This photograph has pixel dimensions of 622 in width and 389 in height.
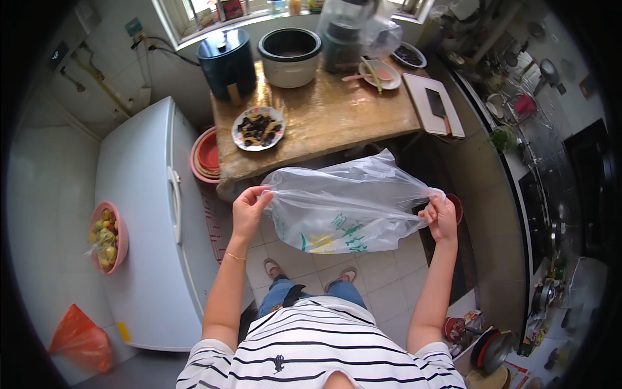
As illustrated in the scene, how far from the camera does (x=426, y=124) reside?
2.506ft

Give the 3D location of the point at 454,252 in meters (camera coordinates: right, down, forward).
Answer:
(0.318, 0.113, 0.350)

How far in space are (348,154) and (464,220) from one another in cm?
130.2

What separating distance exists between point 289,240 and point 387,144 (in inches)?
45.81

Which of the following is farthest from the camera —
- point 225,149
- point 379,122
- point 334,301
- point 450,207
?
point 379,122

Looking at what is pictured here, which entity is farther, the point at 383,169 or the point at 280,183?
the point at 280,183

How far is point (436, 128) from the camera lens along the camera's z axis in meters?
0.762

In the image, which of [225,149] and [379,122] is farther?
[379,122]

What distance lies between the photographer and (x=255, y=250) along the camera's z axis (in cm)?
137.3

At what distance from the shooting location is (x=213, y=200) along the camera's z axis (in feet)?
3.456

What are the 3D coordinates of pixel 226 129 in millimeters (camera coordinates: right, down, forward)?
(-339, -286, 710)

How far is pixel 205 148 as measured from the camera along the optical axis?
939mm

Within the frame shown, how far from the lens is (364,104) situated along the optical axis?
0.797m

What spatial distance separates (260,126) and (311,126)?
0.198 meters

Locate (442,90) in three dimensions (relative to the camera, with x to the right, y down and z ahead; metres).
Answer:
(0.756, -0.640, 0.835)

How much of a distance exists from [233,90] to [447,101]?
1.085m

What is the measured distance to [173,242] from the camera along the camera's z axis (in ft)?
1.931

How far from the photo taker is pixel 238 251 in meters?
0.388

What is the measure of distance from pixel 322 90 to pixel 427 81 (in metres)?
0.636

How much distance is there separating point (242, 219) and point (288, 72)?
0.566m

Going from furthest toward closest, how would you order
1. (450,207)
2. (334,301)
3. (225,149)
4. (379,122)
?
(379,122), (225,149), (334,301), (450,207)

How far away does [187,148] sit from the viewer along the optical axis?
2.978 feet

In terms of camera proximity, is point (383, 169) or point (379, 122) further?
point (379, 122)
